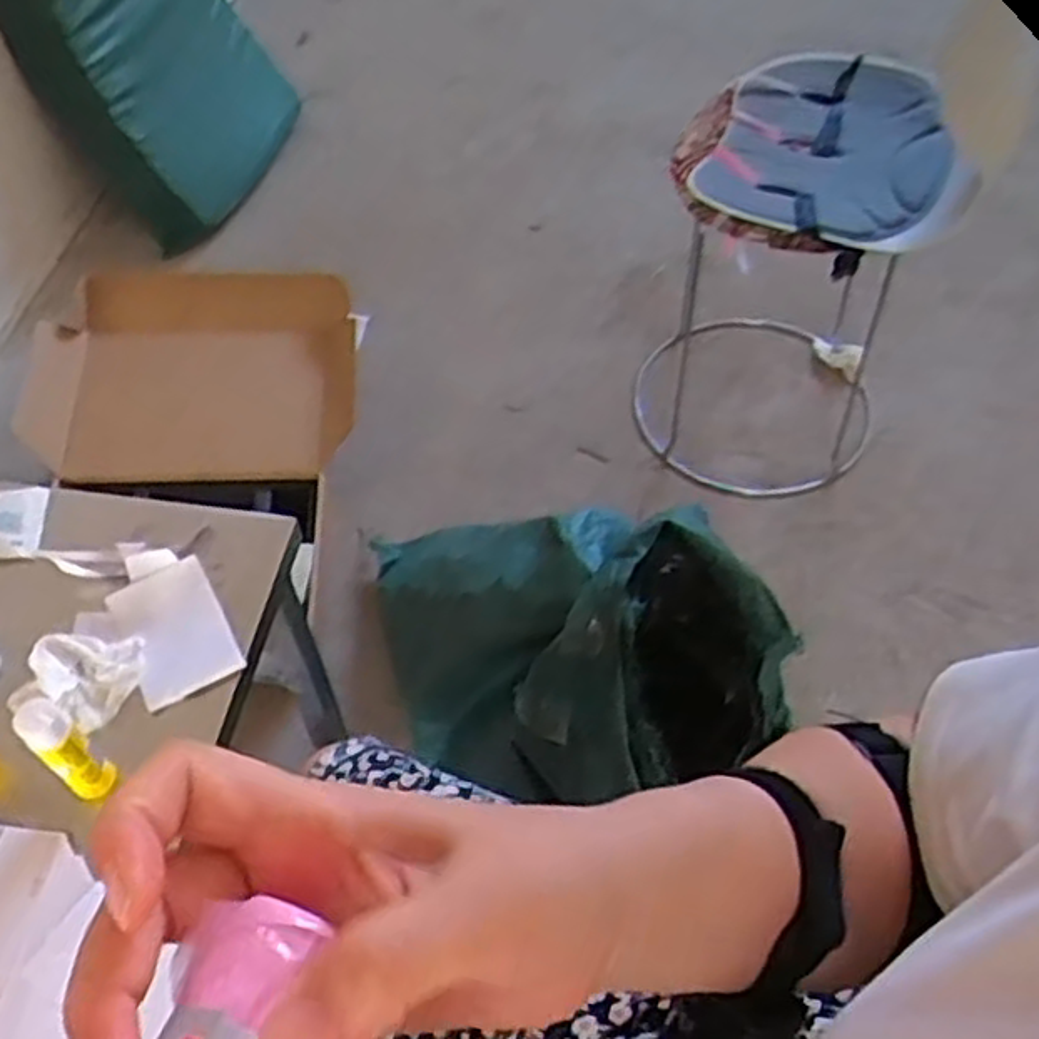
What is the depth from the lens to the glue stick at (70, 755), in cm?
71.3
